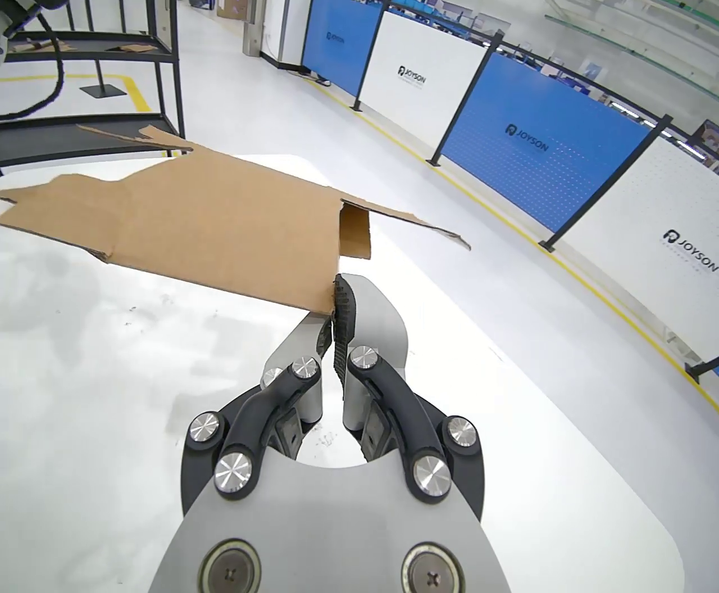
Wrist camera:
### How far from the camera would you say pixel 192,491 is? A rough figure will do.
Around 6 centimeters

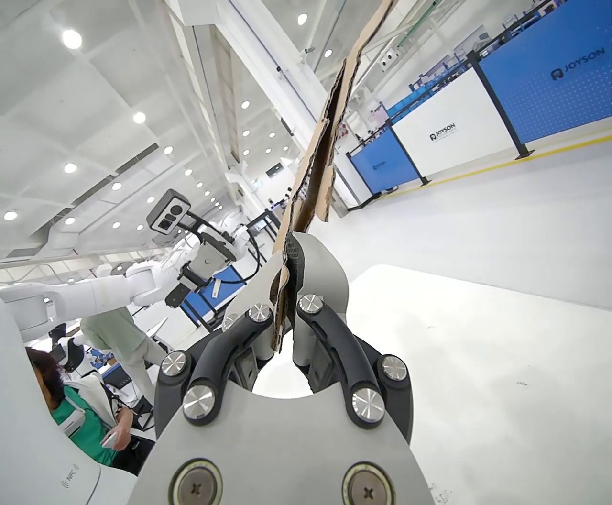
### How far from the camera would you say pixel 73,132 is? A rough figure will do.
Around 333 centimeters

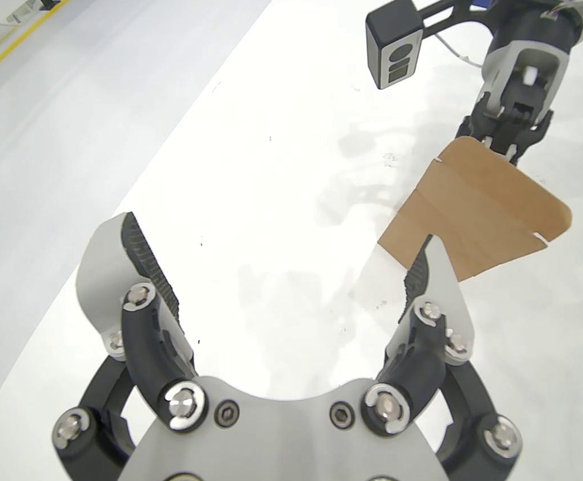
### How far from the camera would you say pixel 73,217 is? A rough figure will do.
Around 115 centimeters

